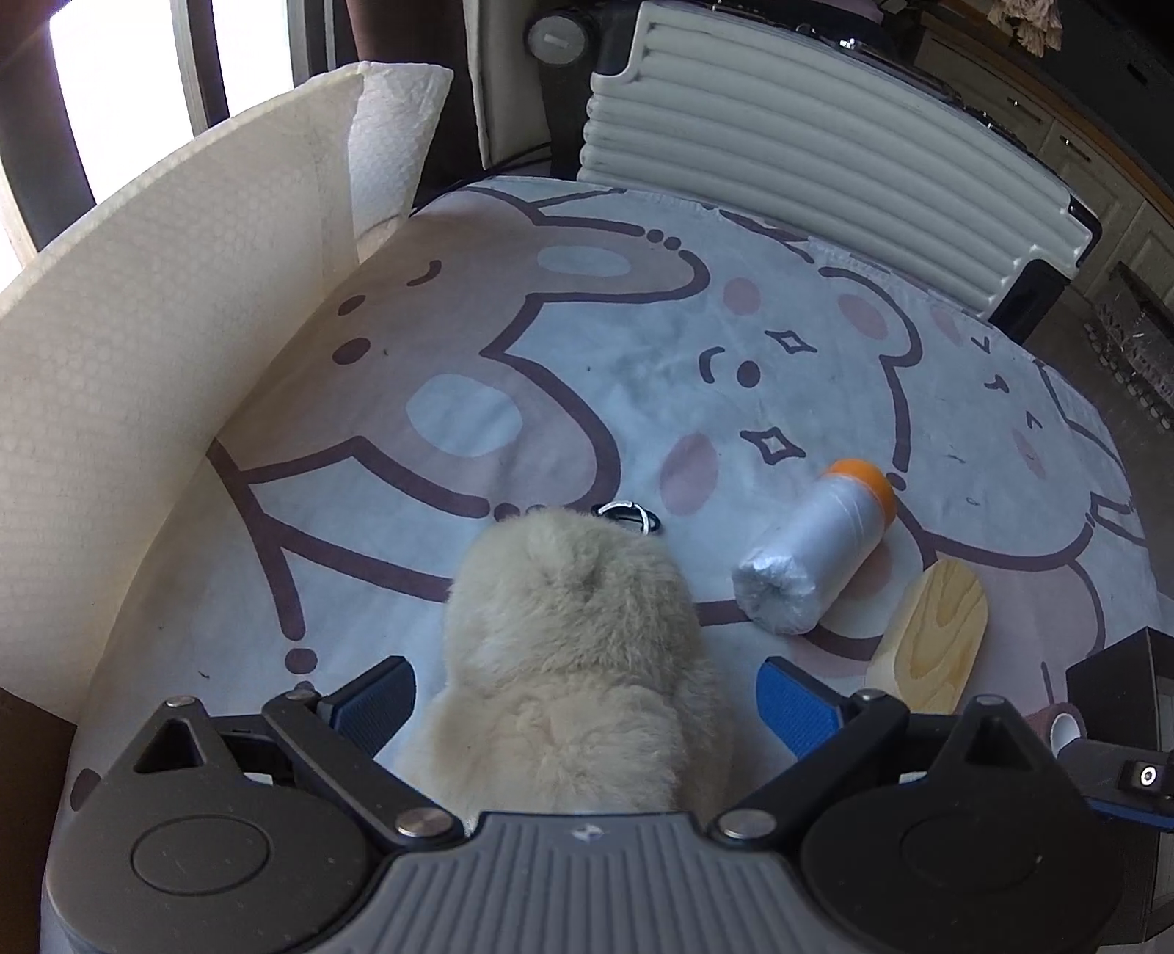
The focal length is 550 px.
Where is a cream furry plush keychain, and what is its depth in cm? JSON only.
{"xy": [573, 660], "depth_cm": 14.6}
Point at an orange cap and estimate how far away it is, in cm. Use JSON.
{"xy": [869, 482], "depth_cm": 22.7}
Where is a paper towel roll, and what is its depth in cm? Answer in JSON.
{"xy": [814, 553], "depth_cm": 20.7}
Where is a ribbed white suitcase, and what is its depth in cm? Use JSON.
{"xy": [807, 132], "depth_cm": 32.3}
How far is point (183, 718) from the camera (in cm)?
7.5
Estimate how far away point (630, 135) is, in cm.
36.7
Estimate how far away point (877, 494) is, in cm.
22.5
